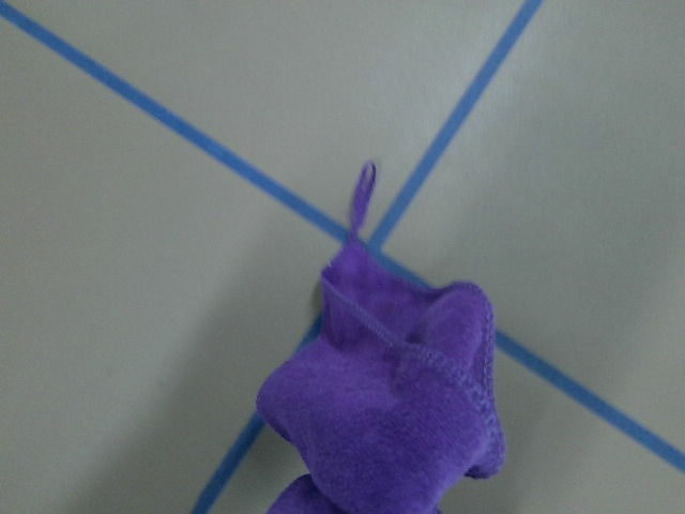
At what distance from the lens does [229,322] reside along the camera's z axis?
343 millimetres

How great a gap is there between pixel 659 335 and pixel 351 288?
8.52 inches

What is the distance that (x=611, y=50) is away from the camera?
0.375 meters

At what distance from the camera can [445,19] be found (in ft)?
1.245

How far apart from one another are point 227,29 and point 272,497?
1.110ft

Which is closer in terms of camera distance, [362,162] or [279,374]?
[279,374]

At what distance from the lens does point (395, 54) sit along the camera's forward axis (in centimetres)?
37.5

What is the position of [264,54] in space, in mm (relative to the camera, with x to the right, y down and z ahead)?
(-60, -153, 375)

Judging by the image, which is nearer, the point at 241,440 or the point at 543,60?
the point at 241,440

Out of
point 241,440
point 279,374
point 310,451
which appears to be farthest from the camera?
point 241,440

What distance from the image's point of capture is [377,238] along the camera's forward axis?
0.351m

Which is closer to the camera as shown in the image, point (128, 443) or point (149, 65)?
point (128, 443)

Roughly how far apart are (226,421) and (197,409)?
0.021 m

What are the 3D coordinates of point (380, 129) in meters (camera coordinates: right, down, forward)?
(0.027, -0.093, 0.365)

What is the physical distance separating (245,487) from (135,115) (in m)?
0.275

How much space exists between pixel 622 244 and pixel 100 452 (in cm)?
38.7

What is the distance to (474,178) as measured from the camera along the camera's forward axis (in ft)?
1.178

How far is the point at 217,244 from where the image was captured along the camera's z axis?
35.1cm

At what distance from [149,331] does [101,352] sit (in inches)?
1.40

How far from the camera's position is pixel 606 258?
34.9 cm

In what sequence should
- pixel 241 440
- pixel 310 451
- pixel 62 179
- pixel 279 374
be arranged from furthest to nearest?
1. pixel 62 179
2. pixel 241 440
3. pixel 279 374
4. pixel 310 451

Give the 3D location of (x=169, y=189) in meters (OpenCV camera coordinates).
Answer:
(-0.126, -0.048, 0.357)

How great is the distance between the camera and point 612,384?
0.335m
